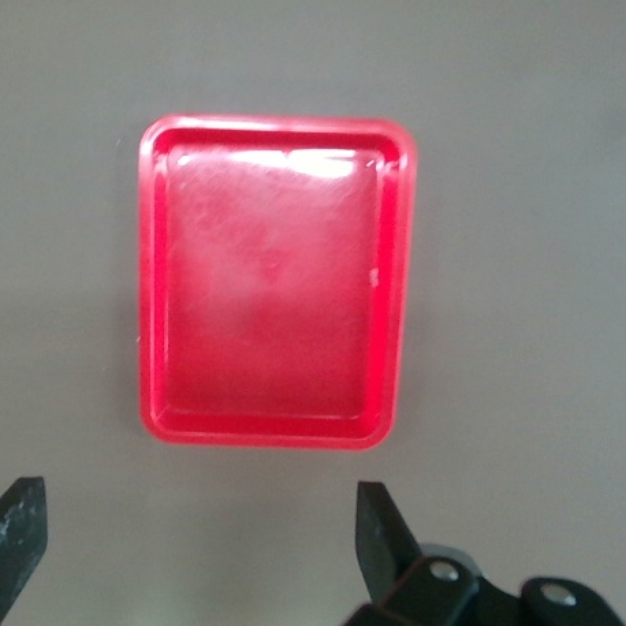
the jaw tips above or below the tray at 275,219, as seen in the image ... Below.
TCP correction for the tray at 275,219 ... 5.0 cm right, then 9.8 cm up.
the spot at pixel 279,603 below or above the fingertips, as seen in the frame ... Below.
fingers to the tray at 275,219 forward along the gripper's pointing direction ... 40.0 cm.
